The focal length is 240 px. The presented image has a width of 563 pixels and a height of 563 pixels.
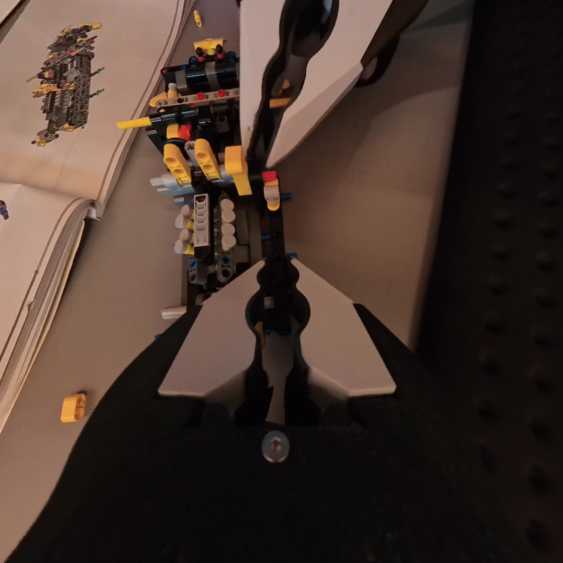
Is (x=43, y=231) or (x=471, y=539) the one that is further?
(x=43, y=231)

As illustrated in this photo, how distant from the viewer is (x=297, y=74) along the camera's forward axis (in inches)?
8.50

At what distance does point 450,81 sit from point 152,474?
1.017 ft

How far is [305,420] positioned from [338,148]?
19.9 centimetres

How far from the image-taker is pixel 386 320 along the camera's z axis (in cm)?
15.2

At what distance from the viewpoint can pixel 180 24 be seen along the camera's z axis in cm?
24.4

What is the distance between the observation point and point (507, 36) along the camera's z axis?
186 millimetres

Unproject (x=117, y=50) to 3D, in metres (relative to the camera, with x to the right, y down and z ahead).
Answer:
(-0.166, -0.233, 0.238)

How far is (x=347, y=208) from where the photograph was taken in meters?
0.17

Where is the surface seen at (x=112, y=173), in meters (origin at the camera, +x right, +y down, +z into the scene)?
(-0.138, -0.088, 0.193)

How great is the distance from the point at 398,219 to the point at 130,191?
211 millimetres

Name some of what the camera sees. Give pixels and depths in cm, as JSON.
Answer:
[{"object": "part-built chassis", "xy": [210, 188], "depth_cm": 14.2}]

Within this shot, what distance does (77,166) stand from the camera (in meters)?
0.20

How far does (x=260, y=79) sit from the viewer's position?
116mm

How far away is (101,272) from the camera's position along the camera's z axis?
174 millimetres

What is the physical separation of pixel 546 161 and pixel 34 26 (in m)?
0.49

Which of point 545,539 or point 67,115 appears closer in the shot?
point 545,539

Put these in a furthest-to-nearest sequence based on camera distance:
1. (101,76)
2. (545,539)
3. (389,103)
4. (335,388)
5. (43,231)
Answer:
(101,76), (389,103), (43,231), (545,539), (335,388)
